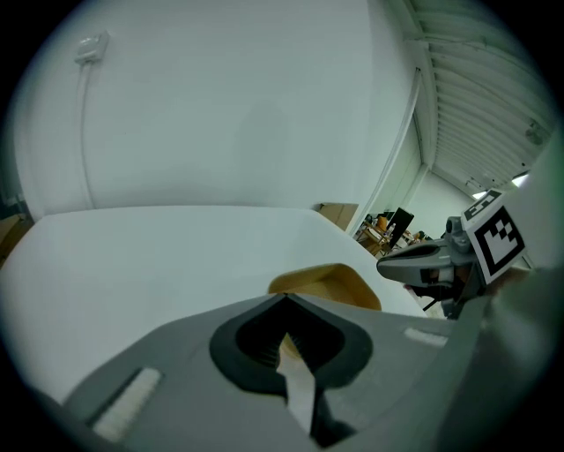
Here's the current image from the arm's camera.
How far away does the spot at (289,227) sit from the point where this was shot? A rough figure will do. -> Approx. 40 cm.
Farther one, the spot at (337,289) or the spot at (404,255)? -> The spot at (337,289).
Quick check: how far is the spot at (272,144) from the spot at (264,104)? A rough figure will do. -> Approx. 14 cm.
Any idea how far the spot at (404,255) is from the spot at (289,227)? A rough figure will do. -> Approx. 30 cm.
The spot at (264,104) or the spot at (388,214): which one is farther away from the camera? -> The spot at (388,214).
